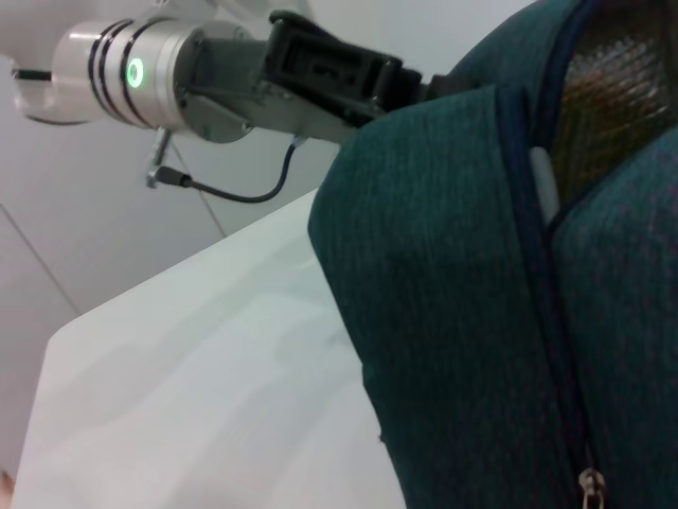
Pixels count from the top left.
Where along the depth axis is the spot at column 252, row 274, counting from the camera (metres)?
0.551 metres.
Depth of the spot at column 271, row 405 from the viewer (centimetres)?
37.0 centimetres.
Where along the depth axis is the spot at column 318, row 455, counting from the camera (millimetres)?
319 millimetres.
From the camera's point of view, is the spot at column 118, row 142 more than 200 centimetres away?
Nope.
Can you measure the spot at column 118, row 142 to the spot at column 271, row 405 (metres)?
1.094 metres.
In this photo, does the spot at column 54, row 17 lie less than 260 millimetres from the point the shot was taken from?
Nope.
